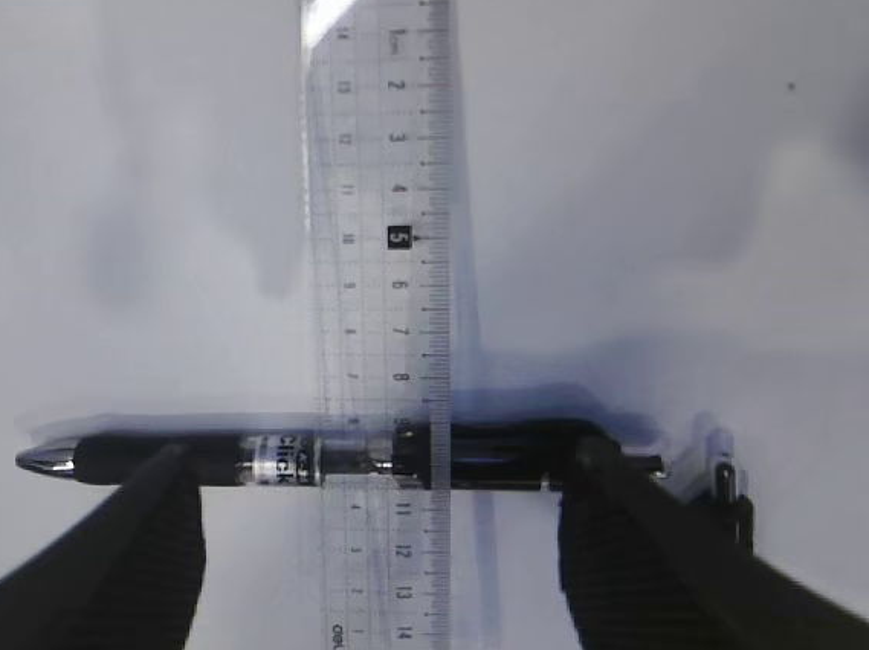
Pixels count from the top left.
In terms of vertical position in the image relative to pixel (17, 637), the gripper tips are further up.
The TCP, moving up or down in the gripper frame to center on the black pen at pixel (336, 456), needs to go 0.029 m down.
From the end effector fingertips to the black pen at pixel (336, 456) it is 0.052 m.
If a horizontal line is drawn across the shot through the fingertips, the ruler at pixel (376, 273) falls above it.
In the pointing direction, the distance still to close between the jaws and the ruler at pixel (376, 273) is 0.047 m.
